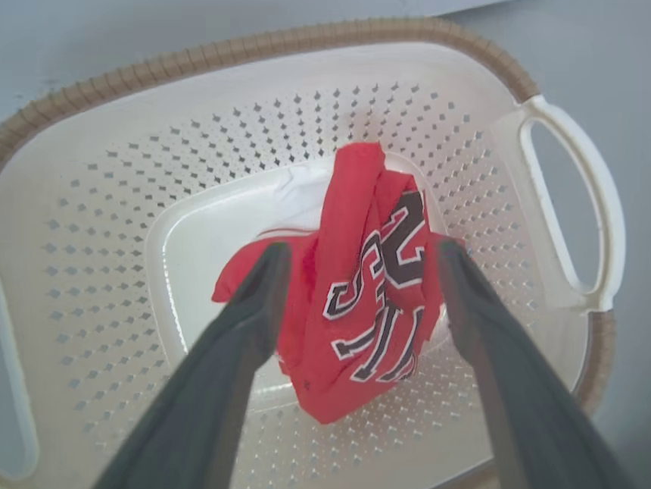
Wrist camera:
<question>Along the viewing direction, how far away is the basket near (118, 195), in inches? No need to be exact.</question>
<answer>Around 11 in</answer>
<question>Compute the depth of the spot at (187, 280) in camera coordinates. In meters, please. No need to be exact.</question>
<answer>Around 0.33 m</answer>
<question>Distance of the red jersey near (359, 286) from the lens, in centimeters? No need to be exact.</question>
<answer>Around 24 cm</answer>
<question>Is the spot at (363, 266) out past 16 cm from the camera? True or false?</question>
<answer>True</answer>
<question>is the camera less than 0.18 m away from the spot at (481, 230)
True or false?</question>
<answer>False</answer>
